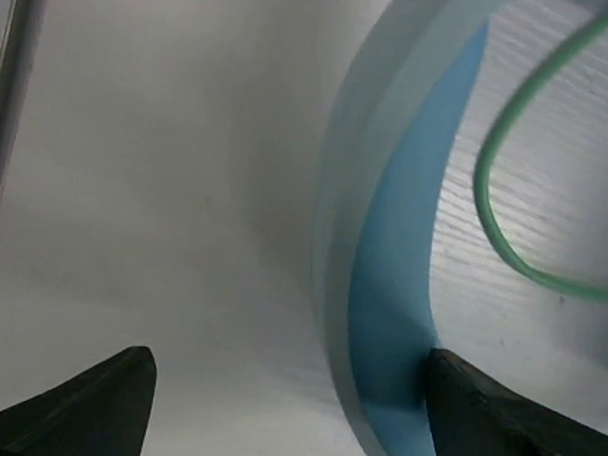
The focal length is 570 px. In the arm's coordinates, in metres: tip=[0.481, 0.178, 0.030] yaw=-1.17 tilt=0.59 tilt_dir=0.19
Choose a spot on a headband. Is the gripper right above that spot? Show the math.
Headband: pixel (380, 305)
Going straight down, the gripper lands at: (278, 327)
Gap right in the picture ≈ 0.022 m
Gap up in the picture ≈ 0.018 m
Picture right, in the arm's axes = (cos(yaw), sin(yaw)) = (cos(-1.17), sin(-1.17)) = (0.390, -0.921)
Picture up, in the arm's axes = (-sin(yaw), cos(yaw)) = (0.921, 0.390)
Move = gap right × picture right + gap up × picture up = 0.022 × (0.390, -0.921) + 0.018 × (0.921, 0.390) = (0.025, -0.013) m
Target = tip + move = (0.481, 0.178) + (0.025, -0.013) = (0.506, 0.165) m
Distance to move = √(0.025² + (-0.013)²) = 0.028 m
Lined up (within 0.02 m)? 0.028 ≥ 0.02, so no
